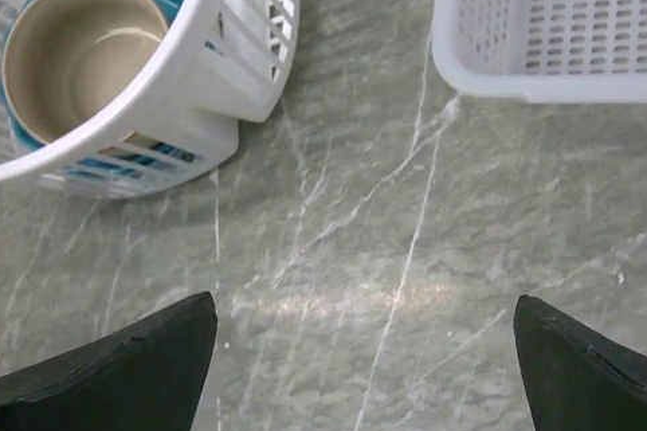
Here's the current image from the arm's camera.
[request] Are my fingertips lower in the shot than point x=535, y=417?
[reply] No.
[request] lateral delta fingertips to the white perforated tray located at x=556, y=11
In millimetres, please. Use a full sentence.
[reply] The sideways correction needed to align the end effector with the white perforated tray located at x=556, y=11 is 140 mm right.
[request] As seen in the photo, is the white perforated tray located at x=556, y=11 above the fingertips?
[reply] Yes.
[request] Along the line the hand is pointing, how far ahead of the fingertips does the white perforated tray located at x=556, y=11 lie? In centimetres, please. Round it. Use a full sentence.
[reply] The white perforated tray located at x=556, y=11 lies ahead of the gripper tips, along the gripper axis, by 32 cm.
